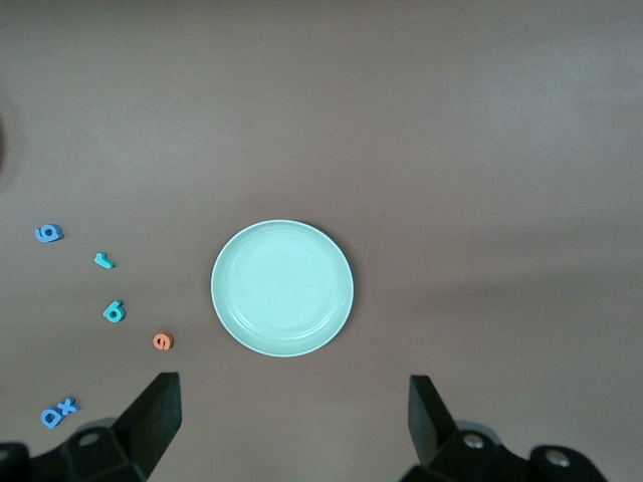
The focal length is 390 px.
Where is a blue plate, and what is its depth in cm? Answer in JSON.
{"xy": [282, 278], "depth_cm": 55.9}
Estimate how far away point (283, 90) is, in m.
0.52
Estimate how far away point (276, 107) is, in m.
0.52
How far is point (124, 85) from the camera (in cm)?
52.5
